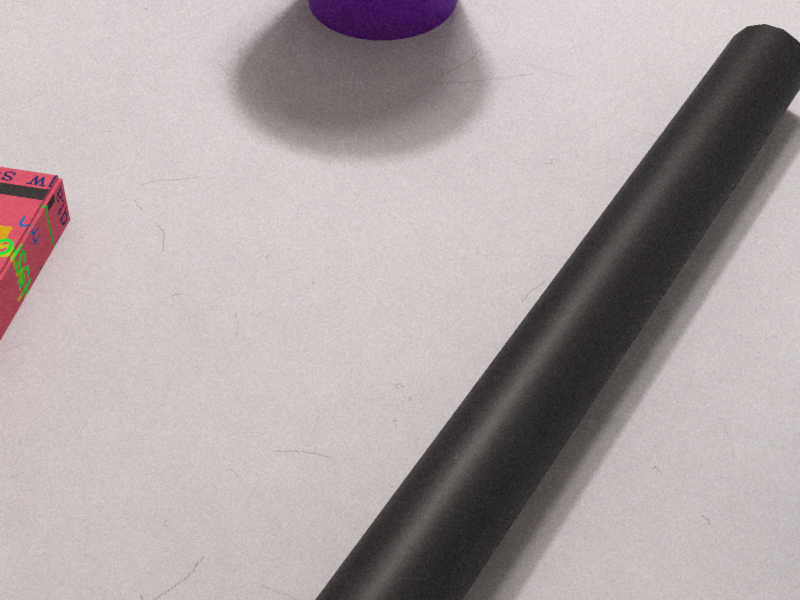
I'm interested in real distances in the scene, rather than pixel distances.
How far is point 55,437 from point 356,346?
7.8cm

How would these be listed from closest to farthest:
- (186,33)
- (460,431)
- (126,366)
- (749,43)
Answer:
(460,431) → (126,366) → (749,43) → (186,33)

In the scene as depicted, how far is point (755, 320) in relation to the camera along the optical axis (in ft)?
1.319

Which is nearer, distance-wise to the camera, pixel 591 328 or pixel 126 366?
pixel 591 328

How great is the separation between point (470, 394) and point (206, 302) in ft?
0.283

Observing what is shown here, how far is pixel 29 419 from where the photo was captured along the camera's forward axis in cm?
37.8

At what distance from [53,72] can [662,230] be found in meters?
0.201

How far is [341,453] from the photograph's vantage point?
1.215ft

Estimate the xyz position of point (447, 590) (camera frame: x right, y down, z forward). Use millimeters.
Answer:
(10, 59, 319)

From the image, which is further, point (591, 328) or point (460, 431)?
point (591, 328)

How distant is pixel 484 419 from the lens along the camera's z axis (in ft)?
1.129

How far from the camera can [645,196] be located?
15.68 inches

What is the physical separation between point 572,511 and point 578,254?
67 mm

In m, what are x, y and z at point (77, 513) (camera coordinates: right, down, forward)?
(-0.074, 0.049, 0.358)

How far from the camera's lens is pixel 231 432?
0.375 m

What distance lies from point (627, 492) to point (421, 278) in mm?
86

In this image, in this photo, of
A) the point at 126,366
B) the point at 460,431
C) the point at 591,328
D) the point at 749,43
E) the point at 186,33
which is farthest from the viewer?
the point at 186,33

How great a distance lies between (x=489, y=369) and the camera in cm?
36.2

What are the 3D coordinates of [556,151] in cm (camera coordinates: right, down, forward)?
(4.5, -4.3, 45.2)

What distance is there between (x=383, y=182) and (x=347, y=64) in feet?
0.190

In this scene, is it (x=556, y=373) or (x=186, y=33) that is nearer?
(x=556, y=373)

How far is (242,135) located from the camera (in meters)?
0.458

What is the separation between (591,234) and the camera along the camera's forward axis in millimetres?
394
